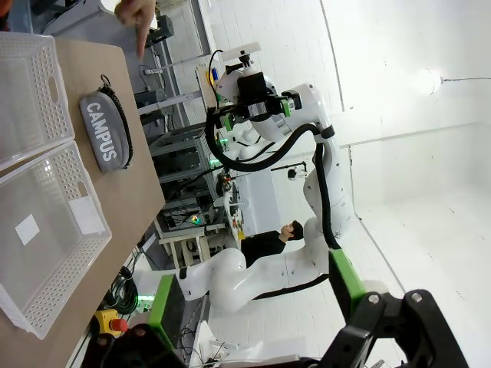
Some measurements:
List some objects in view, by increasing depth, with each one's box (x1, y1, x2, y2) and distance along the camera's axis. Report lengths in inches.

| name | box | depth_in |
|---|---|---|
| white plastic basket | [0, 32, 74, 170] | 16.3 |
| white plastic basket | [0, 141, 111, 339] | 17.2 |
| red emergency stop button | [109, 319, 128, 332] | 24.5 |

